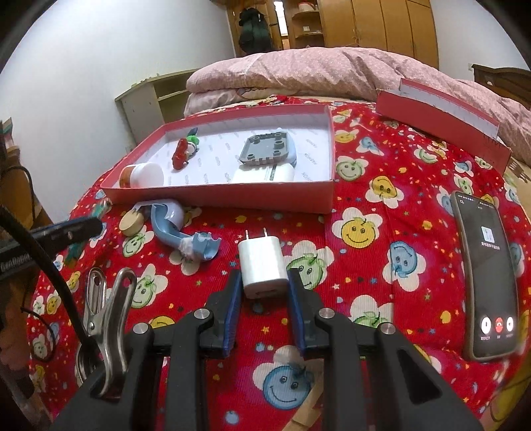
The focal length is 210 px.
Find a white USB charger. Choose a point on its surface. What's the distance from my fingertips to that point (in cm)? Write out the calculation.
Where the fingertips would meet: at (267, 279), depth ≈ 12.9 cm
White USB charger: at (264, 274), depth ≈ 10.5 cm
Forward = object depth - fingertip depth = 10.5 - 12.9 = -2.4 cm
Right of the fingertips ≈ -0.2 cm
Down from the fingertips ≈ -1.0 cm
Straight-line distance = √(forward² + right² + down²) = √((-2.4)² + (-0.2)² + (-1.0)²) = 2.6 cm
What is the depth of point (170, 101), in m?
1.235
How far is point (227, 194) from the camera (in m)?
0.156
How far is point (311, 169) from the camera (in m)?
0.190
